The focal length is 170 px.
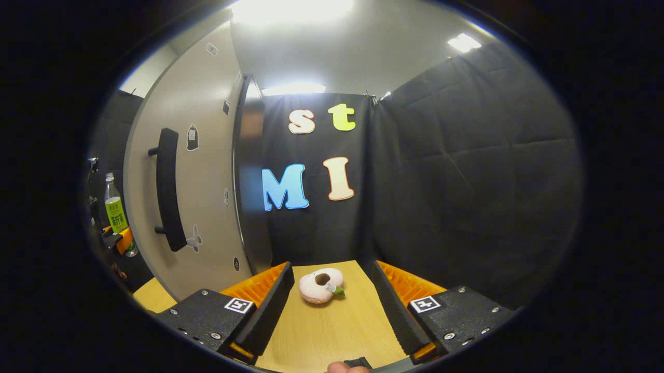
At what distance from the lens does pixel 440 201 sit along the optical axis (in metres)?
0.625

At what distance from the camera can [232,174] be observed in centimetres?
39.2

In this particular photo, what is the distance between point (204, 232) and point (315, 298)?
17.66 inches

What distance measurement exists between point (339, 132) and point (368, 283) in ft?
3.196

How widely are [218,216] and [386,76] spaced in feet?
8.031

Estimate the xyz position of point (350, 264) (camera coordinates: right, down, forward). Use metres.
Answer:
(0.089, 0.433, 0.767)

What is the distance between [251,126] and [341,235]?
76.4 cm

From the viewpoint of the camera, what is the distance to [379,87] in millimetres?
1919

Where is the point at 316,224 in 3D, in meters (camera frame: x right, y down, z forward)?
(-0.092, 0.213, 0.889)

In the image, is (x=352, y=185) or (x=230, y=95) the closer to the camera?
(x=230, y=95)

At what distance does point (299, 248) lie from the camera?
0.850 meters

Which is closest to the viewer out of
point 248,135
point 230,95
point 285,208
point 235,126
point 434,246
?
point 230,95

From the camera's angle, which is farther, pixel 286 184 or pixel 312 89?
pixel 312 89

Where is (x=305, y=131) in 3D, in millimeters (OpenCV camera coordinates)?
(-172, -423, 979)

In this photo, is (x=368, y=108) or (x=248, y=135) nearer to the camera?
(x=248, y=135)

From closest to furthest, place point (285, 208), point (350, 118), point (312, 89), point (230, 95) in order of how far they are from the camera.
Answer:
point (230, 95), point (285, 208), point (350, 118), point (312, 89)

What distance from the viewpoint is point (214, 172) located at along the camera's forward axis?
284mm

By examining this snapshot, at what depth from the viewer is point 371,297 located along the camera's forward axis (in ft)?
1.669

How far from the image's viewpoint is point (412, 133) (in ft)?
2.458

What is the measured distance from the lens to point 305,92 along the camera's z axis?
1.039 m

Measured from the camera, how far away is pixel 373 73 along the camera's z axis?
5.321ft

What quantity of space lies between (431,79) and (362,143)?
0.646 meters

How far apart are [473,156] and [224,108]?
32.86 inches
